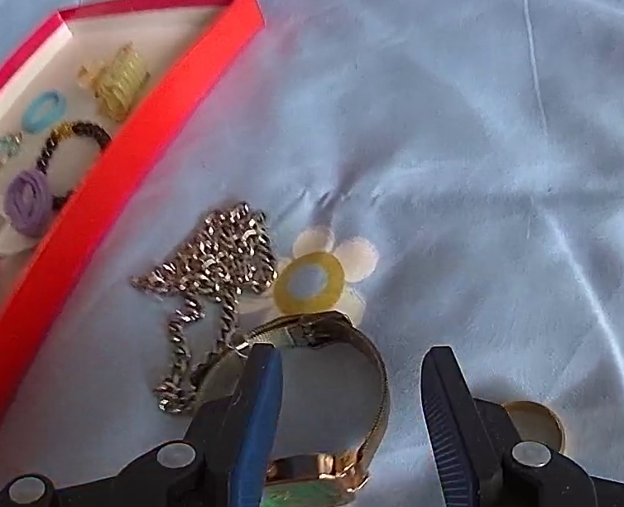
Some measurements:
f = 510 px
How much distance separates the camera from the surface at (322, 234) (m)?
0.179 metres
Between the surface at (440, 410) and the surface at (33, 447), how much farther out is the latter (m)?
0.061 metres
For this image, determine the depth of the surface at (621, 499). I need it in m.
0.067 metres
